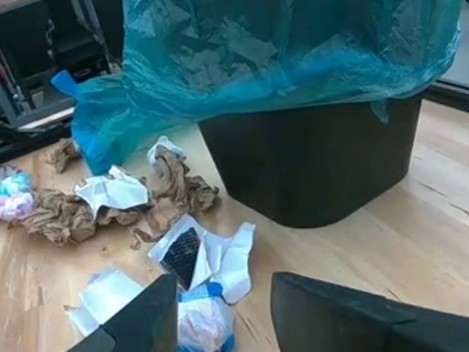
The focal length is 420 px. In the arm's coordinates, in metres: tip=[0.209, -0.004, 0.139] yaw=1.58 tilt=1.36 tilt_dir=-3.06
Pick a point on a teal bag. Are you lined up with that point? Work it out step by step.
Teal bag: pixel (288, 38)
Spot straight below the gripper: below the picture
Gap right in the picture ≈ 0.056 m
Gap up in the picture ≈ 0.188 m
Picture right, in the arm's axes = (cos(yaw), sin(yaw)) = (cos(1.58), sin(1.58)) = (-0.009, 1.000)
Picture up, in the arm's axes = (-sin(yaw), cos(yaw)) = (-1.000, -0.009)
Move = gap right × picture right + gap up × picture up = 0.056 × (-0.009, 1.000) + 0.188 × (-1.000, -0.009) = (-0.189, 0.054) m
Goal = tip + move = (0.209, -0.004) + (-0.189, 0.054) = (0.020, 0.050) m
Distance to move = √((-0.189)² + 0.054²) = 0.197 m
Lined up (within 0.02 m)? 0.197 ≥ 0.02, so no
